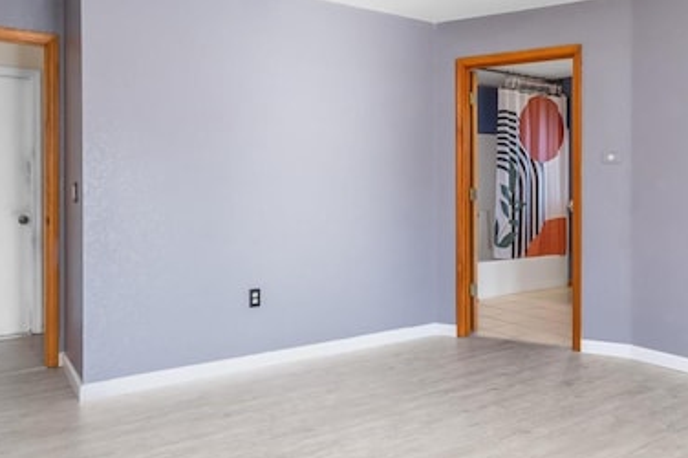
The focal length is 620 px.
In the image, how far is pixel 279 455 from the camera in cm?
271

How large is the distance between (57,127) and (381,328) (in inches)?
98.6

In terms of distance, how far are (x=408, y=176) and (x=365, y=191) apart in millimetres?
403

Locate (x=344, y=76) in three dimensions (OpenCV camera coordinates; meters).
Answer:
(0.02, -1.06, 4.26)

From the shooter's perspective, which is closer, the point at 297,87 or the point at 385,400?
the point at 385,400

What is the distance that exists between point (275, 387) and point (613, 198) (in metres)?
2.44

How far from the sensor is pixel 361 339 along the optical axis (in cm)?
439

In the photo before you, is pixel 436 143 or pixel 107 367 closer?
pixel 107 367

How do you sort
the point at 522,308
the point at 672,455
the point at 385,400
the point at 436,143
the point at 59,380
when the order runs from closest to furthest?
the point at 672,455
the point at 385,400
the point at 59,380
the point at 436,143
the point at 522,308

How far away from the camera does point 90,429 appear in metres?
3.11

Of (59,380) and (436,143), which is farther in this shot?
(436,143)

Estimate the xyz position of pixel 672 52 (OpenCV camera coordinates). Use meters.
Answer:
(2.02, -1.09, 3.51)

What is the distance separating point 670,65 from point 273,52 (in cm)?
249

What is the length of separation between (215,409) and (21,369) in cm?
162

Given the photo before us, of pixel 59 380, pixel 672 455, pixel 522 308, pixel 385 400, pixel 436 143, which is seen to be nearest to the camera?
pixel 672 455

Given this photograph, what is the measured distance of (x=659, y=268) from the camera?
12.0ft

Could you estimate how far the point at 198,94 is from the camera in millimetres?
3753

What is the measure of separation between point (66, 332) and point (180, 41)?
1.92 metres

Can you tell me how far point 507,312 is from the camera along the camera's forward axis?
544 cm

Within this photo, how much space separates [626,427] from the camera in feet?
9.08

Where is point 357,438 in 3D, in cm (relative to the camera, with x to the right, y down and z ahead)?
(7, 94, 283)

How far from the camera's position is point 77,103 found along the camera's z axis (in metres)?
3.62

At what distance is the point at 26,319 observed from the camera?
5151 millimetres
